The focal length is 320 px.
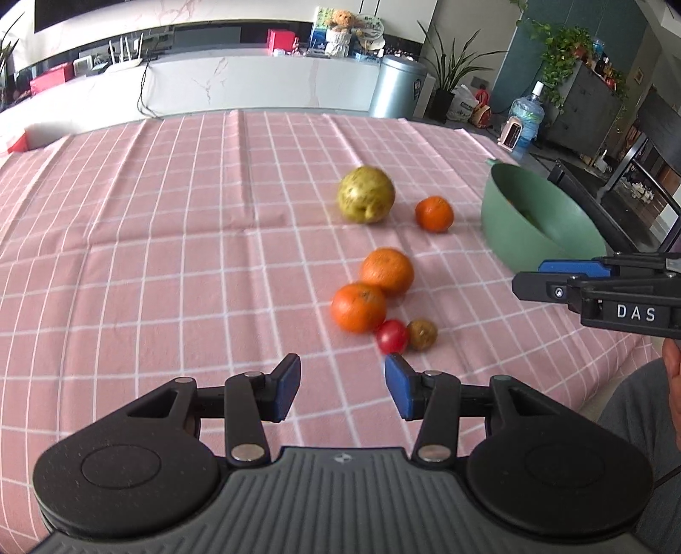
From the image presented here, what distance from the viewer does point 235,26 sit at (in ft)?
4.174

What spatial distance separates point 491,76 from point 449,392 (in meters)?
2.785

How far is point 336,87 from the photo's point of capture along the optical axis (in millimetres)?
1534

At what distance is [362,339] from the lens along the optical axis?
0.863ft

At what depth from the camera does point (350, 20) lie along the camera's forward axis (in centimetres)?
134.4

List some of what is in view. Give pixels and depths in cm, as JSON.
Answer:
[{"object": "bench", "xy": [171, 255], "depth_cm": 27.5}, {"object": "small red tomato", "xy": [391, 336], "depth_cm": 24.4}]

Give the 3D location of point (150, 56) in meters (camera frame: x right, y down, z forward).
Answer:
(-1.028, -1.225, 1.130)

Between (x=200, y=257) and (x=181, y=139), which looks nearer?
(x=200, y=257)

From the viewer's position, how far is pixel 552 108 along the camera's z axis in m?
1.977

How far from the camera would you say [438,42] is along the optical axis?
63.94 inches

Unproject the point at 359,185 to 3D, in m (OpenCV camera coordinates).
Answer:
(0.017, -0.101, 0.313)

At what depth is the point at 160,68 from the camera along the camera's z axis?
1.100 m

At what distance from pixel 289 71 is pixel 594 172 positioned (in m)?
3.294

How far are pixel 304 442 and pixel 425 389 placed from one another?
13.4cm

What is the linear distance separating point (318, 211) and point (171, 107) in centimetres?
152.8

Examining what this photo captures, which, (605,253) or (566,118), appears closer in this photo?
(605,253)

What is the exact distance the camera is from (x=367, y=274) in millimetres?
277

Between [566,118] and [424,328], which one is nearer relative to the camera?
[424,328]
